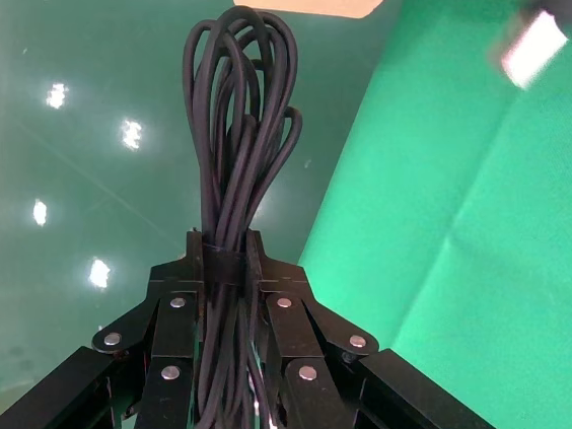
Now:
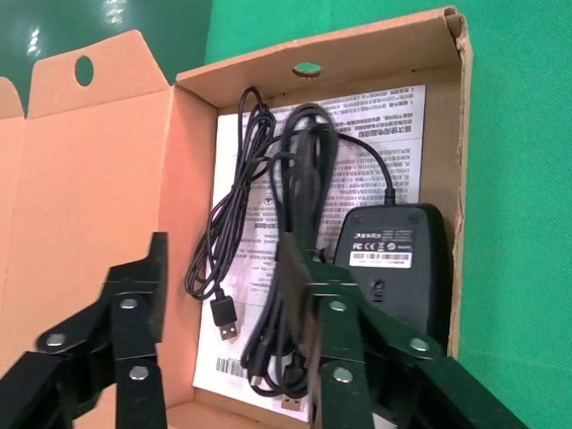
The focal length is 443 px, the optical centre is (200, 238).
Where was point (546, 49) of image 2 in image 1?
out of view
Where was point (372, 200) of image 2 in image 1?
out of view
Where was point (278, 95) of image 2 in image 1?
out of view
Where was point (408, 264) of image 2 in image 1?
out of view
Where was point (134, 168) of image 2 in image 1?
out of view
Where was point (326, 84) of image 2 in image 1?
out of view
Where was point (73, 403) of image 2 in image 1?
on the gripper
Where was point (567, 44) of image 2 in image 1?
out of view
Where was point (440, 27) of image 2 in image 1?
out of view
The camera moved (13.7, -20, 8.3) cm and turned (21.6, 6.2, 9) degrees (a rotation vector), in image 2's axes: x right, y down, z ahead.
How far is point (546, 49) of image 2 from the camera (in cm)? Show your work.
In image 1: out of view, so can't triangulate
Depth by eye ≈ 20.2 cm
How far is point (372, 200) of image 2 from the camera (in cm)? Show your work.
In image 1: out of view, so can't triangulate
Depth by eye ≈ 24.3 cm
